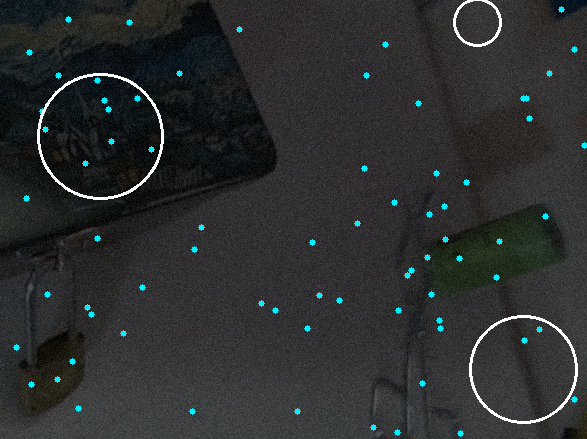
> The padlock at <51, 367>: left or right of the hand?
left
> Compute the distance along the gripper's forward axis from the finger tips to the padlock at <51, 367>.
12.9 centimeters
